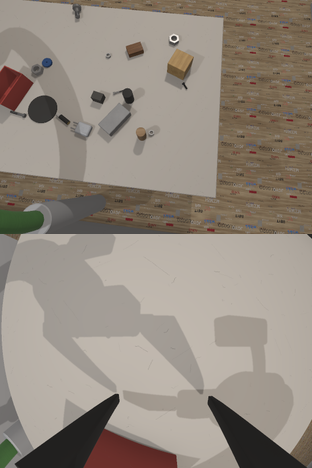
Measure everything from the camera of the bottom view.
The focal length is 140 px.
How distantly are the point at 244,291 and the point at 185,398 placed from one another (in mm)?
125

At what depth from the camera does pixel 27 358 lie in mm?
142

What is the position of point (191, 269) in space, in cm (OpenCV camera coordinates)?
(3.2, -7.5, 11.3)

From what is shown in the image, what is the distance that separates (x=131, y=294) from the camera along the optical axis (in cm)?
12.1

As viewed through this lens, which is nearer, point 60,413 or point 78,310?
point 78,310

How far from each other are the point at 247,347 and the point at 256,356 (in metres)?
0.017

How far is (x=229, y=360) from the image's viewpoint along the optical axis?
12.7cm

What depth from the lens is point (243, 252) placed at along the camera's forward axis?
0.340 feet

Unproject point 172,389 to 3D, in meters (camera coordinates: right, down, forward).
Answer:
(0.016, 0.038, 0.136)

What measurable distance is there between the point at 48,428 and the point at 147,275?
0.266 m

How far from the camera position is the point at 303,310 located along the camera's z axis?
0.108 metres

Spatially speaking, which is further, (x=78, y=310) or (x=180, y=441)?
(x=180, y=441)

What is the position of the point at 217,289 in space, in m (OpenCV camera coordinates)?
(0.056, -0.058, 0.115)

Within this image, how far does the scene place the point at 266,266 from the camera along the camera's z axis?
0.340 feet

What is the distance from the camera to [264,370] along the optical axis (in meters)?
0.127

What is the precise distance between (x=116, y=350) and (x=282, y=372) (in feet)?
0.651

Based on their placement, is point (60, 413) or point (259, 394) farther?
point (60, 413)

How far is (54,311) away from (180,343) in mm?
142

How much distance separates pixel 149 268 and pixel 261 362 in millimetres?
152

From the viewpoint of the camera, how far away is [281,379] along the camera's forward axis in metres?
0.128

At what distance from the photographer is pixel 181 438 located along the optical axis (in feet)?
0.490
